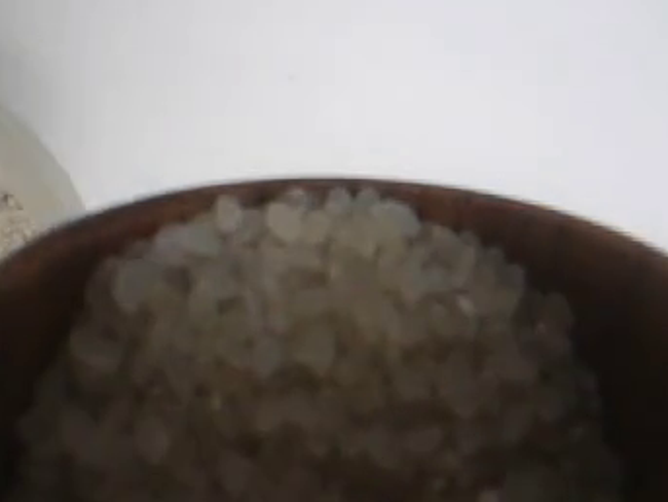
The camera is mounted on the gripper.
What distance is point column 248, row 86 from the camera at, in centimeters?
The camera is 31 cm from point column 248, row 86.

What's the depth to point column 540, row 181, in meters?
Looks like 0.37 m.

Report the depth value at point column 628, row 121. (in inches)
Somewhere near 16 in.

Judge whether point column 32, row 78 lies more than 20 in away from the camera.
no

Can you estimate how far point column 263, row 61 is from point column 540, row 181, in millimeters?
Somewhere around 119 mm.

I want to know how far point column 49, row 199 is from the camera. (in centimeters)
It's roughly 22 cm from the lens.

